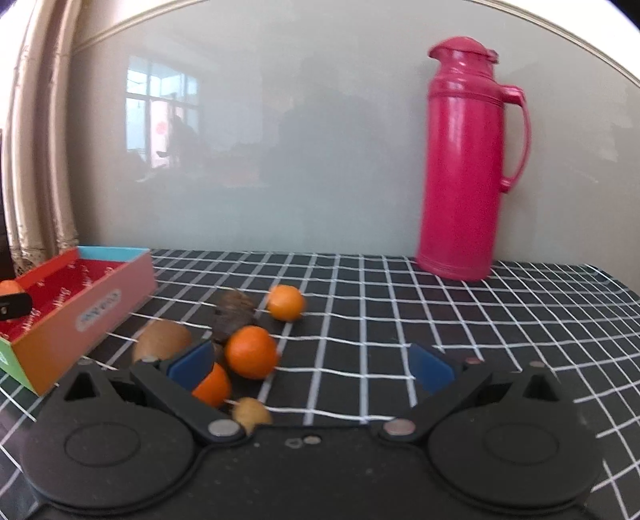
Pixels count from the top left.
What's the distance to the spot at (62, 191) from the camera position in m? Digits only.
Answer:
0.497
At what distance from the camera does the tall pink thermos located at (466, 160) appear in m? Digits only.
Answer:
0.369
How far is the box located at (80, 308) from the brown kiwi located at (162, 340) in m? Digits only.
Answer:
0.119
Give me the direct distance from the small yellowish fruit located at (250, 414) to the tall pink thermos located at (466, 160). [m] Digits only.
Answer:
0.414
Report the depth value at the box located at (80, 308). [m] Digits only.
Answer:
0.230
Compare the small yellowish fruit located at (250, 414) with the brown kiwi located at (162, 340): which one is closer to the camera?
Answer:
small yellowish fruit
Figure out whether the spot at (377, 299) or the spot at (157, 99) is nearer the camera.
Answer:
spot at (377, 299)
